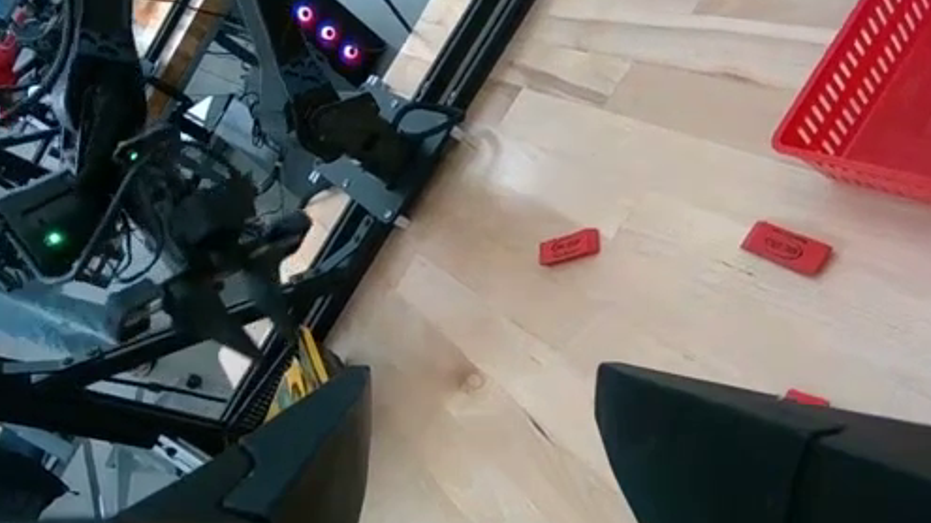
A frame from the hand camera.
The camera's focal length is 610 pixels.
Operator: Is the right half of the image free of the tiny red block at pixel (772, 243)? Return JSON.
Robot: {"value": "no"}
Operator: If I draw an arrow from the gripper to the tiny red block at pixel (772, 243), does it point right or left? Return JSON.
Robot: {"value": "right"}
